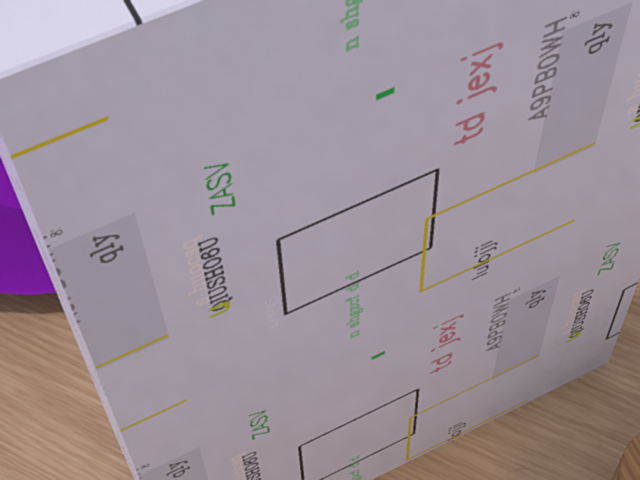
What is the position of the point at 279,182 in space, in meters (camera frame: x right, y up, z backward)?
(-0.010, 0.014, -0.307)

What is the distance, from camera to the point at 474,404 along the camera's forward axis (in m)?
0.494

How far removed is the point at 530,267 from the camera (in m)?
0.417

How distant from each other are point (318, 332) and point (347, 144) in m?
0.089

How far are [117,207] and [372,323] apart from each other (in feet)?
0.428

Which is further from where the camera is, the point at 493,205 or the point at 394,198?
the point at 493,205

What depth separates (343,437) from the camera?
1.498 ft

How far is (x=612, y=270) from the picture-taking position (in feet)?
1.488

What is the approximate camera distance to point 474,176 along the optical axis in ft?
1.151

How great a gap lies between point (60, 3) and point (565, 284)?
249mm

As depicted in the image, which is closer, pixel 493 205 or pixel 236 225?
pixel 236 225

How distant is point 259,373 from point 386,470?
141mm

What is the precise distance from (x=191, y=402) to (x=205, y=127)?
0.125 m

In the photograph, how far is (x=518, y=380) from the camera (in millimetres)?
497

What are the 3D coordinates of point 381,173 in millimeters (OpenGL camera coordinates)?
(16, 17, -326)

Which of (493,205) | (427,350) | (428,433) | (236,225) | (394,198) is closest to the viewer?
(236,225)

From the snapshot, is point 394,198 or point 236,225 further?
point 394,198

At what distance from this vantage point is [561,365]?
1.663ft

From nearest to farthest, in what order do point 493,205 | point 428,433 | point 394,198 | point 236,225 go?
point 236,225, point 394,198, point 493,205, point 428,433

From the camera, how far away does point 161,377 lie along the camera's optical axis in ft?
1.169

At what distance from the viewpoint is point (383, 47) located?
284mm

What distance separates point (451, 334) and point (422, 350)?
0.011 meters

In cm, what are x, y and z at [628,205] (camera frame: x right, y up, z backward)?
(10.2, 1.1, -41.6)
